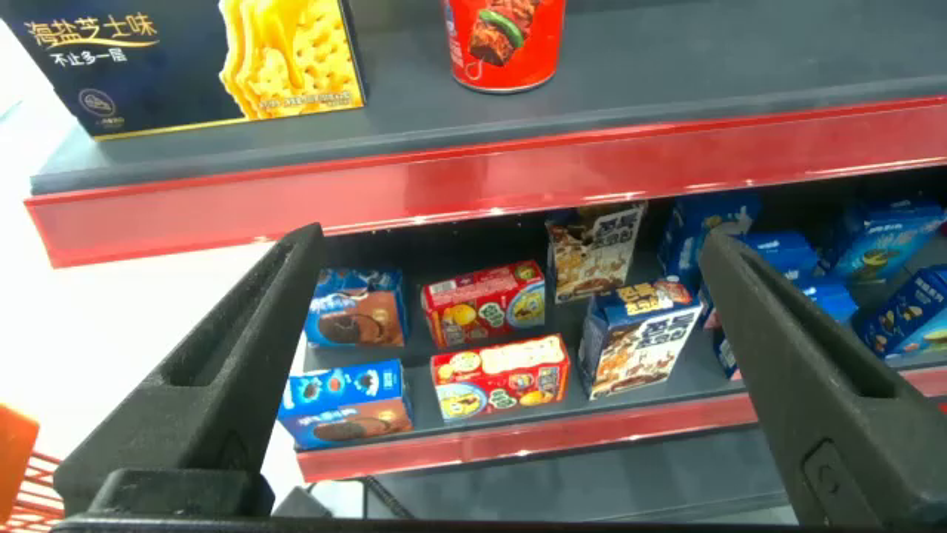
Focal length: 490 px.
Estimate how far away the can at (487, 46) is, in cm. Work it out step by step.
Real size ≈ 6.4 cm
Edges: (449, 46), (558, 46)
Size in the image = 558 - 449 = 109 px
Distance = focal length · real size / size in the image = 490 · 6.4 / 109 = 28.8 cm
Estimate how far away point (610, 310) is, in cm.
49.0
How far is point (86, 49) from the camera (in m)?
0.239
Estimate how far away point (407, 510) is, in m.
0.868
